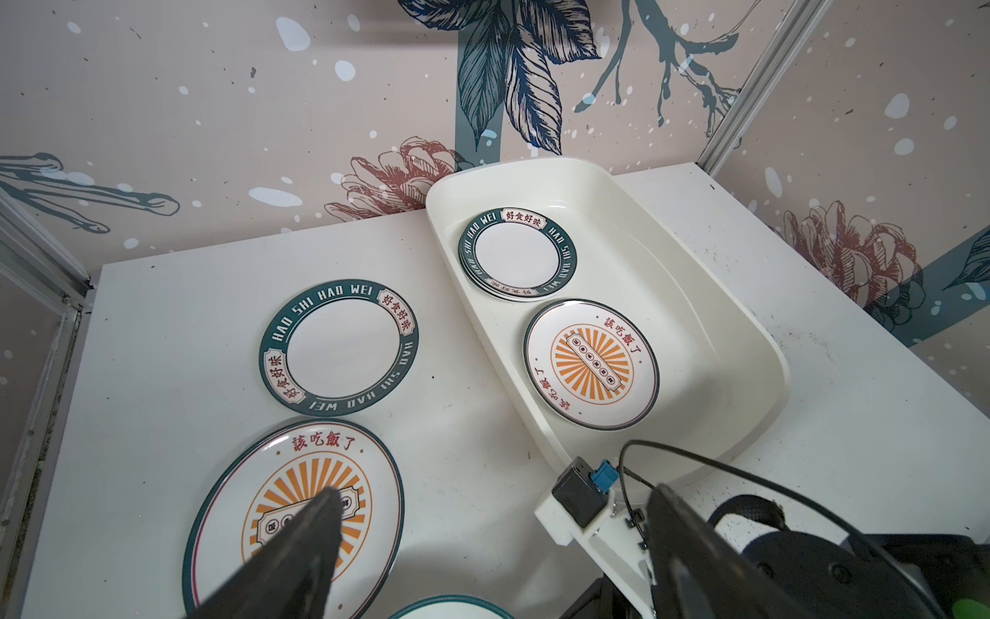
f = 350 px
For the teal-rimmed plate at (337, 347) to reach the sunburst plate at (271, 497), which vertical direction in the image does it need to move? Down
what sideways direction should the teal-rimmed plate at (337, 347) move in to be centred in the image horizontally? Right
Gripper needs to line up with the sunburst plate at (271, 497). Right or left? Left
